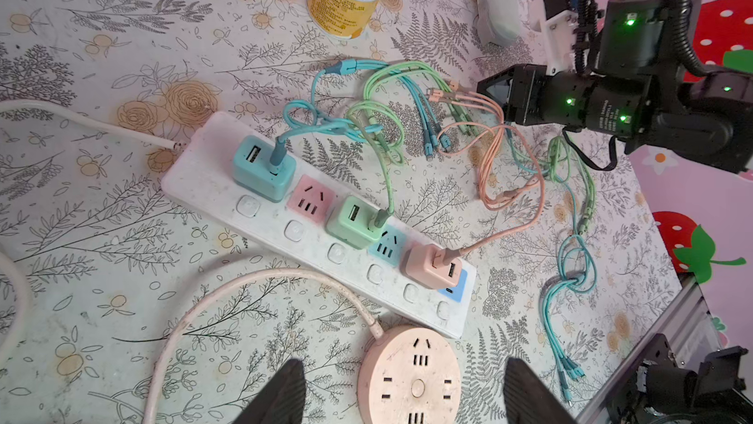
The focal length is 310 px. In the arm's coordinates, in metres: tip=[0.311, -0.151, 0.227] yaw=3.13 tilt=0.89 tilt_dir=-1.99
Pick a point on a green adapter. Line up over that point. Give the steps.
Green adapter: at (350, 221)
Where the gripper would land: (295, 335)
Offset right in the image: about 0.022 m
Offset up in the image: about 0.082 m
Image right, in the arm's axes = (cos(yaw), sin(yaw)) = (cos(3.13), sin(3.13)) = (-1.000, 0.012)
Image up, in the arm's axes = (-sin(yaw), cos(yaw)) = (-0.012, -1.000)
Move = offset right * image right + offset up * image up = 0.022 * (-1.000, 0.012) + 0.082 * (-0.012, -1.000) = (-0.023, -0.082) m
Target = tip + move = (0.311, -0.151) + (-0.023, -0.082) = (0.288, -0.233) m
Length of the move = sqrt((-0.023)^2 + (-0.082)^2) = 0.085 m
Lined up before moving (within 0.02 m)? 0.085 >= 0.02, so no
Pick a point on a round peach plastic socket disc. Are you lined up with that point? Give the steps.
Round peach plastic socket disc: at (416, 389)
Where the gripper would land: (295, 335)
Offset right in the image: about 0.111 m
Offset up in the image: about -0.047 m
Image right, in the arm's axes = (cos(yaw), sin(yaw)) = (cos(3.13), sin(3.13)) = (-1.000, 0.012)
Image up, in the arm's axes = (-sin(yaw), cos(yaw)) = (-0.012, -1.000)
Move = offset right * image right + offset up * image up = 0.111 * (-1.000, 0.012) + (-0.047) * (-0.012, -1.000) = (-0.110, 0.048) m
Target = tip + move = (0.311, -0.151) + (-0.110, 0.048) = (0.201, -0.103) m
Length of the move = sqrt((-0.110)^2 + 0.048^2) = 0.120 m
Lined up (within 0.02 m)? 0.120 >= 0.02, so no
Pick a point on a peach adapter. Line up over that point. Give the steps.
Peach adapter: at (432, 266)
Where the gripper would land: (295, 335)
Offset right in the image: about 0.098 m
Offset up in the image: about 0.052 m
Image right, in the arm's axes = (cos(yaw), sin(yaw)) = (cos(3.13), sin(3.13)) = (-1.000, 0.012)
Image up, in the arm's axes = (-sin(yaw), cos(yaw)) = (-0.012, -1.000)
Move = offset right * image right + offset up * image up = 0.098 * (-1.000, 0.012) + 0.052 * (-0.012, -1.000) = (-0.099, -0.051) m
Target = tip + move = (0.311, -0.151) + (-0.099, -0.051) = (0.212, -0.202) m
Length of the move = sqrt((-0.099)^2 + (-0.051)^2) = 0.111 m
Lined up before moving (within 0.02 m)? 0.111 >= 0.02, so no
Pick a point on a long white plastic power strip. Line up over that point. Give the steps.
Long white plastic power strip: at (269, 219)
Where the gripper would land: (295, 335)
Offset right in the image: about -0.036 m
Offset up in the image: about 0.088 m
Image right, in the arm's axes = (cos(yaw), sin(yaw)) = (cos(3.13), sin(3.13)) = (-1.000, 0.012)
Image up, in the arm's axes = (-sin(yaw), cos(yaw)) = (-0.012, -1.000)
Move = offset right * image right + offset up * image up = -0.036 * (-1.000, 0.012) + 0.088 * (-0.012, -1.000) = (0.035, -0.088) m
Target = tip + move = (0.311, -0.151) + (0.035, -0.088) = (0.346, -0.239) m
Length of the move = sqrt(0.035^2 + (-0.088)^2) = 0.095 m
Lined up before moving (within 0.02 m)? 0.095 >= 0.02, so no
